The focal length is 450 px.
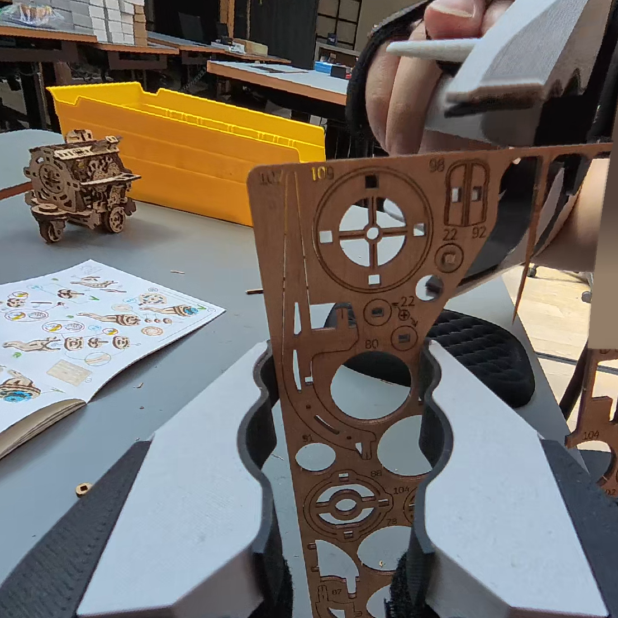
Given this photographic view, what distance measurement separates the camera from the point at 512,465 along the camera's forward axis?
3.10 inches

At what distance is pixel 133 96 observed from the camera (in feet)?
2.436

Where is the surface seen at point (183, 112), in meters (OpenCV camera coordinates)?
(-0.178, -0.278, 0.757)

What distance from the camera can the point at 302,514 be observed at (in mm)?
139

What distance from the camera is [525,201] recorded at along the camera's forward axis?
16.8 cm

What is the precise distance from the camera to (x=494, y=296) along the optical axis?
0.535 m

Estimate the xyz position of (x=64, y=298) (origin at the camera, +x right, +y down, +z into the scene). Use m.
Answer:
(-0.186, -0.001, 0.377)

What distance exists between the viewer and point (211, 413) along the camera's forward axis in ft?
0.332

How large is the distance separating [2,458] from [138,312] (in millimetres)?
161

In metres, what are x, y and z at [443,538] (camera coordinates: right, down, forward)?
(0.022, 0.037, 0.065)

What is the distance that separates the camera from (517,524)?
0.066 metres

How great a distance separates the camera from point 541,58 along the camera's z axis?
11.6cm

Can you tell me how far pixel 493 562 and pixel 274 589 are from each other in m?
0.038

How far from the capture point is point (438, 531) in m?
0.067
